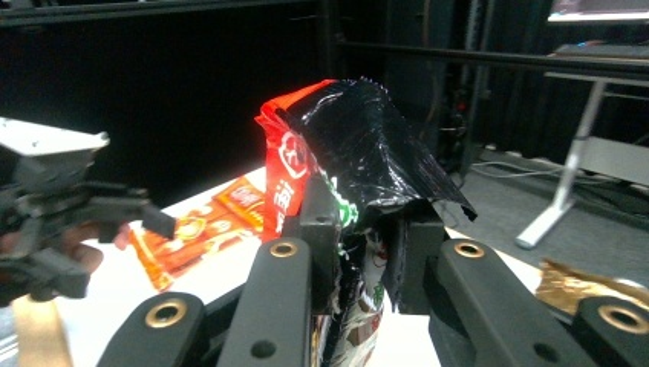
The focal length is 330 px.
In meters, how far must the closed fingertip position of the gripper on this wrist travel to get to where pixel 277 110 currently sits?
0.06

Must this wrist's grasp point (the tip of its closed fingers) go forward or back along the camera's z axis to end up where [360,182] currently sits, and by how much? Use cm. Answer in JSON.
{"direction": "back", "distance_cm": 2.3}

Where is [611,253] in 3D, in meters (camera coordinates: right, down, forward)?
(1.189, 0.290, 1.365)

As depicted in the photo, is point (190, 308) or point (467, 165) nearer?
point (190, 308)

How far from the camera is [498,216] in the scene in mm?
1620

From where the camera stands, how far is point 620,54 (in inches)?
42.77

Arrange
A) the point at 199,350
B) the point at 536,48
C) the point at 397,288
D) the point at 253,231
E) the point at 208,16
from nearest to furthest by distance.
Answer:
the point at 199,350 → the point at 397,288 → the point at 253,231 → the point at 208,16 → the point at 536,48

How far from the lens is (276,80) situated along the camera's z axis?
1.47 metres

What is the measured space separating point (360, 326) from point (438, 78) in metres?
1.56

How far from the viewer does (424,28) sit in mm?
1189

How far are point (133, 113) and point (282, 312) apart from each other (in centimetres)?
123.9

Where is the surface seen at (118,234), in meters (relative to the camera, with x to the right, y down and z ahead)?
(-0.201, 0.051, 0.324)

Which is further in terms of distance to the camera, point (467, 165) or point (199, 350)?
point (467, 165)

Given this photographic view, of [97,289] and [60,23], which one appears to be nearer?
[97,289]

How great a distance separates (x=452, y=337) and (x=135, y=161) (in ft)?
4.18

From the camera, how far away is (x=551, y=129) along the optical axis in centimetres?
190.7

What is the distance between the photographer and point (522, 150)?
6.811 ft

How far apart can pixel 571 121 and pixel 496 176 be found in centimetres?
48.6

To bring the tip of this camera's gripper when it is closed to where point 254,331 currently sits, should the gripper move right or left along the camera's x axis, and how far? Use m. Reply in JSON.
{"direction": "left", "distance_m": 0.019}

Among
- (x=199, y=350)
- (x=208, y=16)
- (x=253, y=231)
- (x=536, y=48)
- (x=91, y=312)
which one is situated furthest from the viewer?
(x=536, y=48)

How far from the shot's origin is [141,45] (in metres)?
1.05

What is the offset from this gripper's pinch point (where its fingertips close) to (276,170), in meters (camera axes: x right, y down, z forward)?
(-0.033, -0.013, 0.057)

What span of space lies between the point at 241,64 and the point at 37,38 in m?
0.63

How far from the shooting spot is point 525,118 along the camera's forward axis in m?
1.98

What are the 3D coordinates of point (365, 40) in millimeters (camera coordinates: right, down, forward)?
(185, -640, 1489)

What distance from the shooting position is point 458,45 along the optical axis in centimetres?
190.7

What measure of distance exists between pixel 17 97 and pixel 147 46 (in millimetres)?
372
